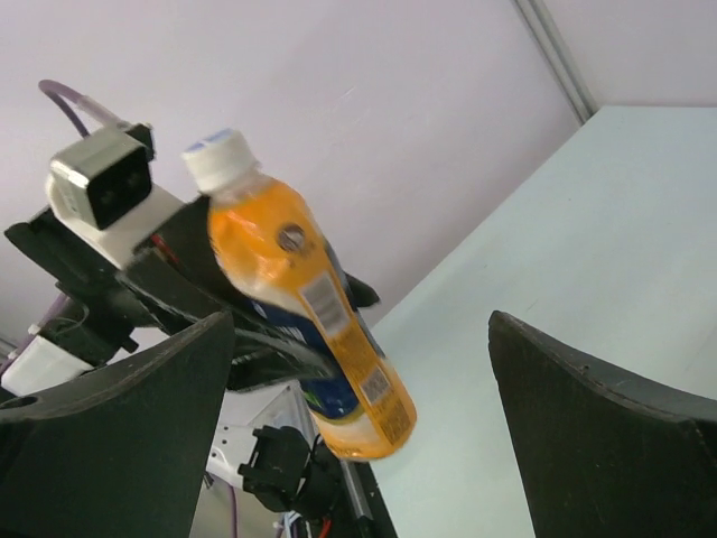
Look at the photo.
- How far forward until the jaws are level with the bottle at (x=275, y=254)?
a. 5.4 centimetres
b. 3.0 centimetres
- a. 5.4 centimetres
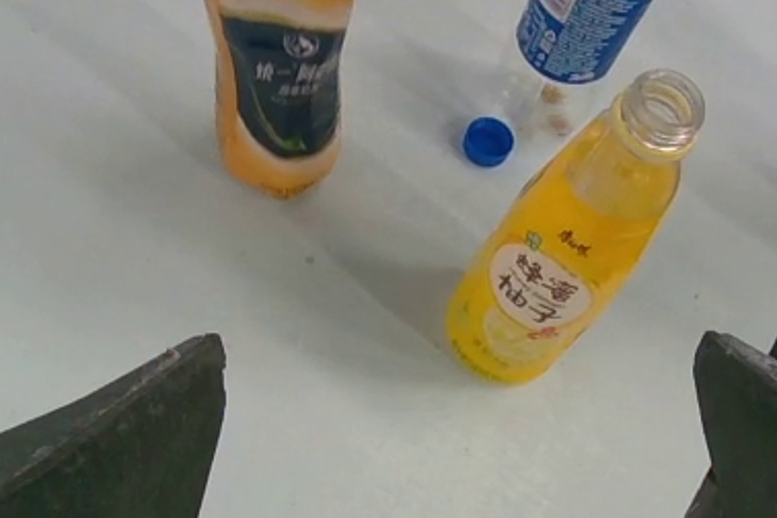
- How far forward until the jaws are level with the blue cap?
a. 43.9 centimetres
b. 64.6 centimetres
c. 95.1 centimetres
d. 29.9 centimetres
- d. 29.9 centimetres
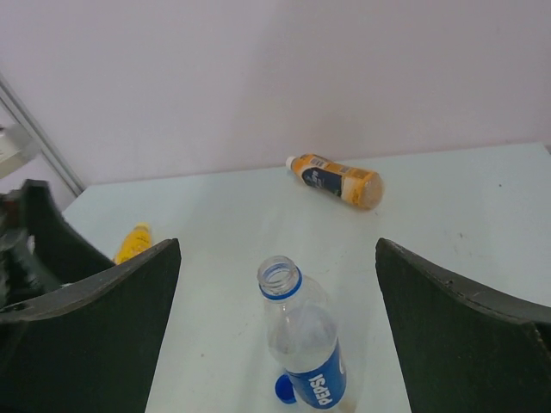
- How far forward until the jaws are level with the bottle at (x=358, y=187)?
a. 53.6 centimetres
b. 29.8 centimetres
c. 96.4 centimetres
d. 16.6 centimetres
- b. 29.8 centimetres
